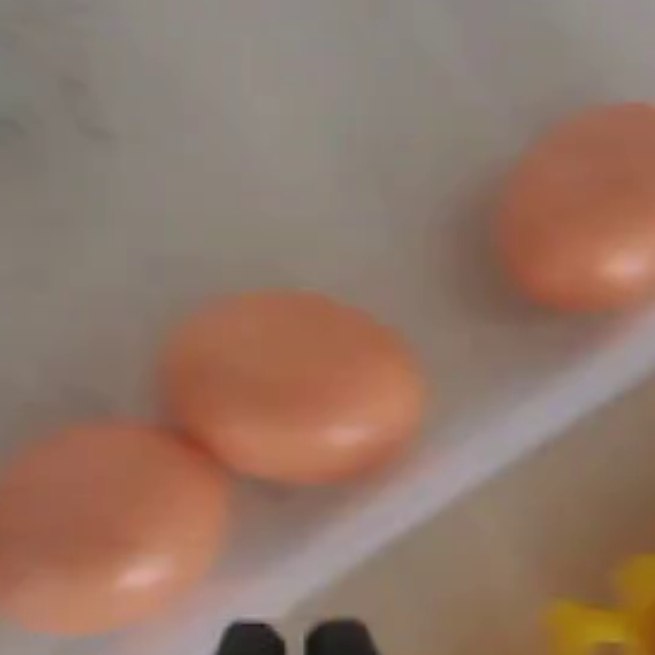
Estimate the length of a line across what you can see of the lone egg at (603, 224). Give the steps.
True size ~ 4.8 cm
Edges: (603, 108), (603, 311)
Size in pixels = 311 - 108 = 203 px
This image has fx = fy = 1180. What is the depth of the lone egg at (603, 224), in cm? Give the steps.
Depth = focal length * true size / size in pixels = 1180 * 4.8 / 203 = 27.9 cm
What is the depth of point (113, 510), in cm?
24.4
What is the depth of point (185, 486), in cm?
25.1
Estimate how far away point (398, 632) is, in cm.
28.7
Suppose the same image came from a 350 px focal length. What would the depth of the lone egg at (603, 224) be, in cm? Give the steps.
Depth = focal length * true size / size in pixels = 350 * 4.8 / 203 = 8.3 cm
